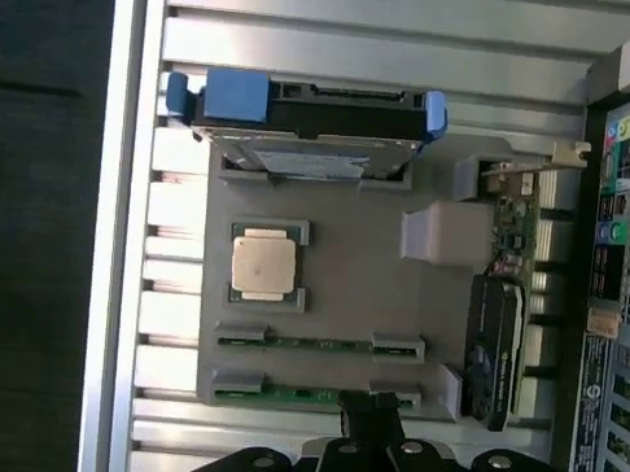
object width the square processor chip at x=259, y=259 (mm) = 43
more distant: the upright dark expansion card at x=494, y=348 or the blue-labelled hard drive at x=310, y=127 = upright dark expansion card
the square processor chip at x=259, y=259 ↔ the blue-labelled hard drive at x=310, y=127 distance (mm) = 152
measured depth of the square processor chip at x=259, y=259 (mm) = 351
